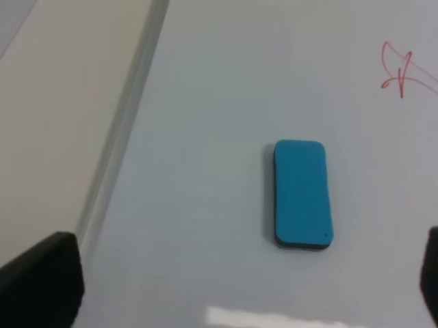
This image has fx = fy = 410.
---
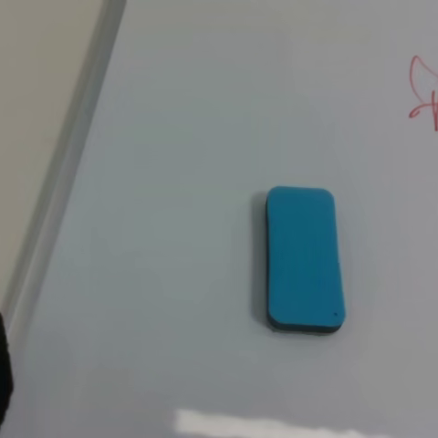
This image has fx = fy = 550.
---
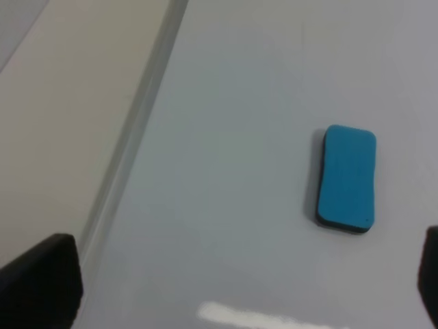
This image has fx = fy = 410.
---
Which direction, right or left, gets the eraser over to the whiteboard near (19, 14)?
Left.
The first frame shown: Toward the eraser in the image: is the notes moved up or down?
Down.
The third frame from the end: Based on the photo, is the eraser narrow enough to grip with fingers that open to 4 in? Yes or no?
Yes.
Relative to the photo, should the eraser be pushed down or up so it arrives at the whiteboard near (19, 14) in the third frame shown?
Up.
